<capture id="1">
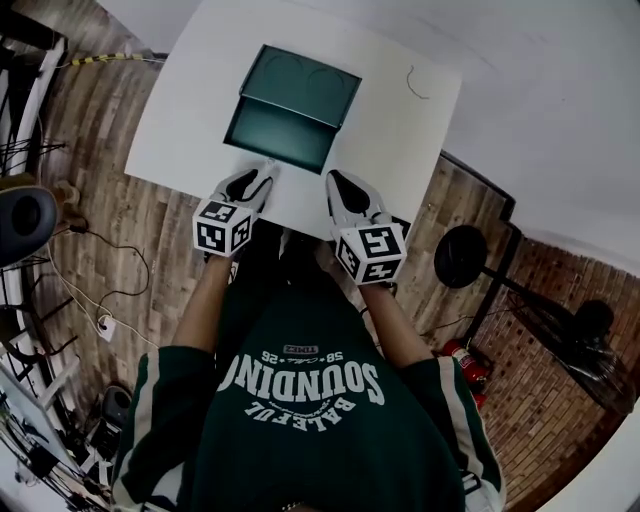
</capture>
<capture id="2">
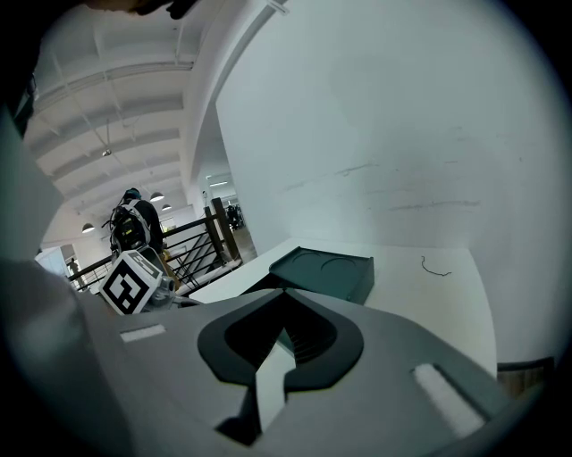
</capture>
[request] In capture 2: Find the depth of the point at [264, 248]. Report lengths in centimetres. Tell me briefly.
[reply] 112.0 centimetres.
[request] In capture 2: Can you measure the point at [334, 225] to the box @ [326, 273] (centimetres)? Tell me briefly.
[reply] My estimate is 30.7 centimetres.
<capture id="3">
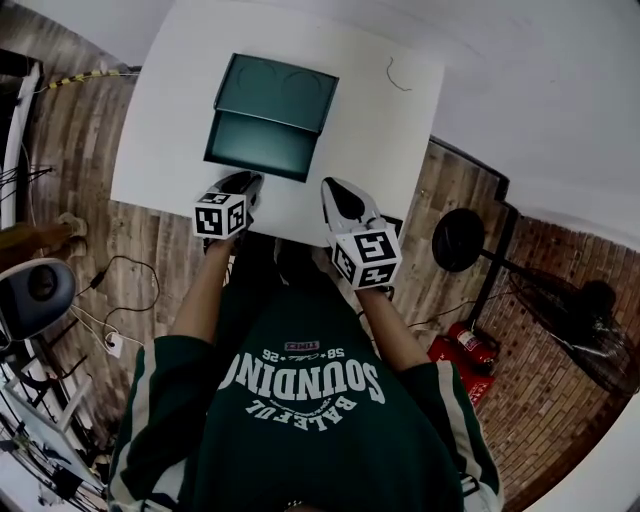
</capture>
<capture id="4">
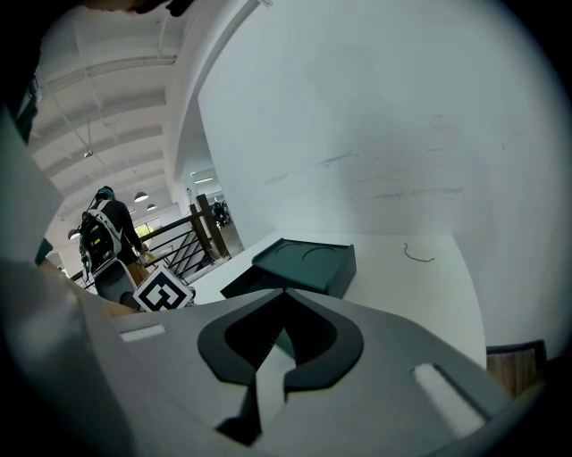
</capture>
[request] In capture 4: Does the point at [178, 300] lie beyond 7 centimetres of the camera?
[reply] yep
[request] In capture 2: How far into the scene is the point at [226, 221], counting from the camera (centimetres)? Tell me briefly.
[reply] The camera is 215.0 centimetres from the point at [226, 221].
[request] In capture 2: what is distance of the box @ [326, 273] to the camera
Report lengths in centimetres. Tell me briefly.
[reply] Maybe 29.8 centimetres.
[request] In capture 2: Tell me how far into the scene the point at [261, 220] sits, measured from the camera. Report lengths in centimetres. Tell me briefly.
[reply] About 99.1 centimetres from the camera.
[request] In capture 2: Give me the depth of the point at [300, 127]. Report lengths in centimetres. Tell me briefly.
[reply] It's about 49.8 centimetres away.
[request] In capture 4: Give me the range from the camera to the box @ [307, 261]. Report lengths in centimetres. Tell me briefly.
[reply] 31.2 centimetres or so.
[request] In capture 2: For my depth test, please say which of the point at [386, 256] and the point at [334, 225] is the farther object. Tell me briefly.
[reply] That's the point at [334, 225].
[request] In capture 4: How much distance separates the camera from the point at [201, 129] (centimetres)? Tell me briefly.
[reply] Around 145.9 centimetres.
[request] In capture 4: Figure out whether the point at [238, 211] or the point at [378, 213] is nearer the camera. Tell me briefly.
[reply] The point at [378, 213] is the nearer one.
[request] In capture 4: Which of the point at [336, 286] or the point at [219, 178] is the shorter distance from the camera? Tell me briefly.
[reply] The point at [336, 286], by the look of it.
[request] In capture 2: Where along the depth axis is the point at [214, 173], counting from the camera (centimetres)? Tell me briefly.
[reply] About 388.4 centimetres.
